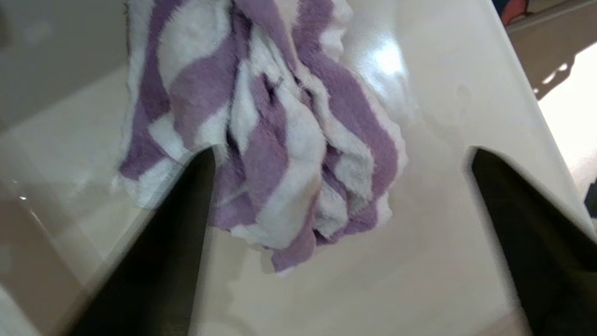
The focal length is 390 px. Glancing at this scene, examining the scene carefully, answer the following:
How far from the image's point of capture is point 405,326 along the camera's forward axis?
314mm

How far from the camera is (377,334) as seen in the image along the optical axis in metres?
0.313

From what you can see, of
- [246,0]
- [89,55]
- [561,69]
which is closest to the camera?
[246,0]

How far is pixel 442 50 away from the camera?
29.5 centimetres

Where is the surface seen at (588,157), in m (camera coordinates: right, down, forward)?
(0.869, -0.032, 1.109)

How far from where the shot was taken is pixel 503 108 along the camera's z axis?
302 mm

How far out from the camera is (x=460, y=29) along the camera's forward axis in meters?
0.294

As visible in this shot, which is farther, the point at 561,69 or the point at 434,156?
the point at 561,69

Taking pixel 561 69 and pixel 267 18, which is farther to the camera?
pixel 561 69

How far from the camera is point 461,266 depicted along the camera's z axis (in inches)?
12.33

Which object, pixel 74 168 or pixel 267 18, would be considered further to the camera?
pixel 74 168

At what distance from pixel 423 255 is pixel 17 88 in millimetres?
320

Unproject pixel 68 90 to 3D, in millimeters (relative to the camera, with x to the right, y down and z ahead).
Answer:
(-160, -54, 280)

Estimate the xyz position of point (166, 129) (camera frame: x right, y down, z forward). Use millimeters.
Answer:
(-81, -24, 244)

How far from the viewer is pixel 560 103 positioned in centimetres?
109.3

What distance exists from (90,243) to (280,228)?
15.7 centimetres

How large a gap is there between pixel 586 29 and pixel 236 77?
128.1 centimetres

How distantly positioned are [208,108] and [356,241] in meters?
0.164

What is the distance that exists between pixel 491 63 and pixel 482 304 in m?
0.199

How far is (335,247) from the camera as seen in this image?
0.304 metres

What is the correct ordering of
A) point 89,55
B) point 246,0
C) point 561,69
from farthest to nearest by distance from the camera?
point 561,69 → point 89,55 → point 246,0

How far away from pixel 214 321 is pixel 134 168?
0.424 feet

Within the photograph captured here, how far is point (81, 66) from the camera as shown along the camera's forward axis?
28.0 cm
